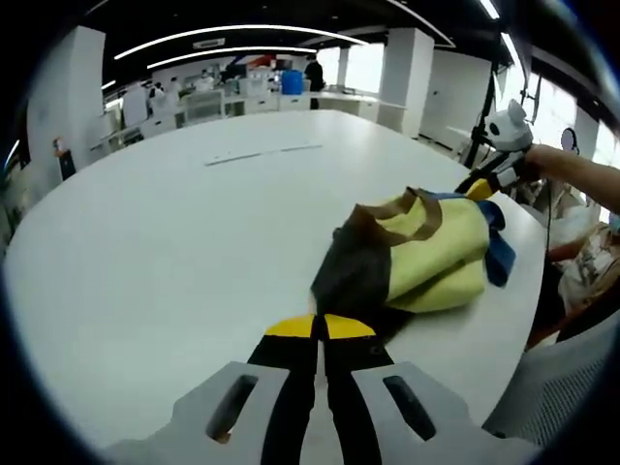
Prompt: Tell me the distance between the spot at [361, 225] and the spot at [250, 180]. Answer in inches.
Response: 9.5in.

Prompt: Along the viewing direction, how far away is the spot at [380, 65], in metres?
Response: 3.862m.

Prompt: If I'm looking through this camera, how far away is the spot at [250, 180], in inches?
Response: 13.3in.

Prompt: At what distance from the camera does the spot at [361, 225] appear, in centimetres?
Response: 17.3cm.

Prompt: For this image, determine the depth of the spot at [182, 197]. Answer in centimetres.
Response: 29.0cm.

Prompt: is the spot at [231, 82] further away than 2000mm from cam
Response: Yes.

